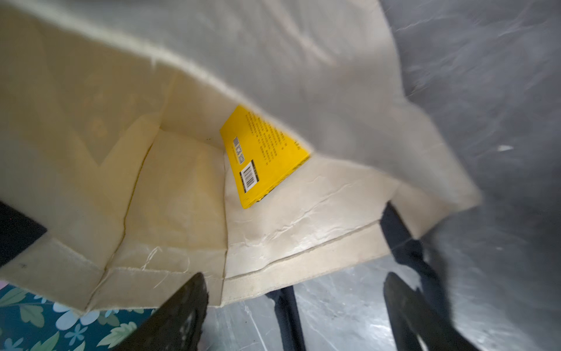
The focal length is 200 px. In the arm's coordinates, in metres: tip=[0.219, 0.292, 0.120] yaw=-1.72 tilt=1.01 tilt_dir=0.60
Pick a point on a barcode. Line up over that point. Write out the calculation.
Barcode: at (249, 176)
Going straight down, the gripper lands at: (383, 254)
Offset right in the picture ~ -0.157 m
Offset up in the picture ~ 0.078 m
Picture right, in the arm's axes = (cos(yaw), sin(yaw)) = (cos(-1.72), sin(-1.72)) = (-0.149, -0.989)
Picture up, in the arm's axes = (-sin(yaw), cos(yaw)) = (0.989, -0.149)
Move = offset right * picture right + offset up * picture up = -0.157 * (-0.149, -0.989) + 0.078 * (0.989, -0.149) = (0.101, 0.144) m
New position = tip + move = (0.219, 0.292) + (0.101, 0.144) = (0.320, 0.436) m
Distance to move = sqrt(0.101**2 + 0.144**2) = 0.176 m
Lined up before moving (within 0.02 m)? 0.176 >= 0.02, so no
